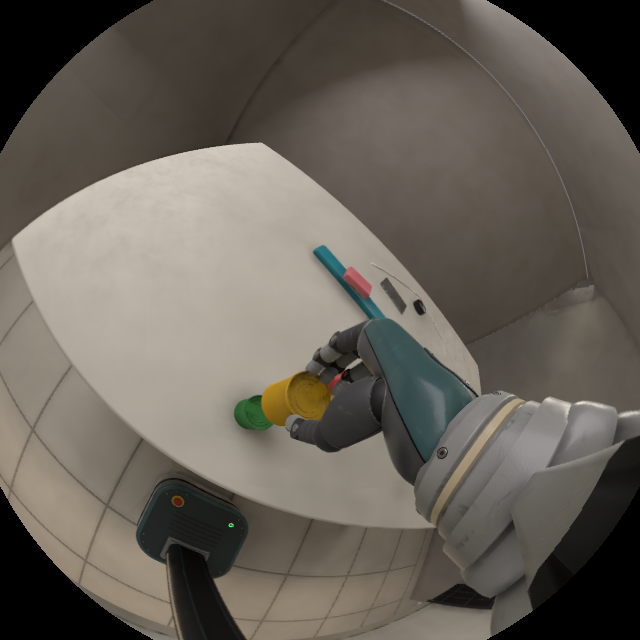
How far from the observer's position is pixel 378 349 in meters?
0.110

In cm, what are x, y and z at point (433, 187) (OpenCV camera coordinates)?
(112.5, -131.4, 167.1)

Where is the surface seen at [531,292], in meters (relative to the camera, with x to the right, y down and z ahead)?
(2.719, -0.354, 1.834)

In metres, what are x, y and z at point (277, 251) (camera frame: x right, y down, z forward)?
(-0.104, -0.167, 0.505)

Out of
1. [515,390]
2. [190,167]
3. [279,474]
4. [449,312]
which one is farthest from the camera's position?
[449,312]

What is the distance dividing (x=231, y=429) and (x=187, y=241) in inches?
14.13

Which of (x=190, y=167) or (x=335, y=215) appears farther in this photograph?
(x=335, y=215)

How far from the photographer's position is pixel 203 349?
12.11 inches

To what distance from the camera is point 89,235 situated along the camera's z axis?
220mm

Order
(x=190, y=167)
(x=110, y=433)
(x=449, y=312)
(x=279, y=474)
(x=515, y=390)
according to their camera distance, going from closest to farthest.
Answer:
(x=279, y=474) → (x=190, y=167) → (x=110, y=433) → (x=515, y=390) → (x=449, y=312)

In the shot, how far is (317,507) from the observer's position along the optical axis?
28.5 cm

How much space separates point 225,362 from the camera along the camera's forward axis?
1.056 feet

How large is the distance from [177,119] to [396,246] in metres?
2.632

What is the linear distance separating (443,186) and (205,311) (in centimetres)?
231.4

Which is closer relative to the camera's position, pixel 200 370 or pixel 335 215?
pixel 200 370

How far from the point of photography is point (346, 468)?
35.8 centimetres

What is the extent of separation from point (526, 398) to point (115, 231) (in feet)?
10.177

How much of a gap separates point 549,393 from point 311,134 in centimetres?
369.2

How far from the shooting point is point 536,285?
1.745 m

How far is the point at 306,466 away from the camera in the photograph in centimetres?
31.7

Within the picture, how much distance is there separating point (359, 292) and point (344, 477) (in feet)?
1.492

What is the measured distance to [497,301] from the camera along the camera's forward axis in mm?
2150

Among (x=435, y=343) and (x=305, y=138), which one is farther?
(x=305, y=138)
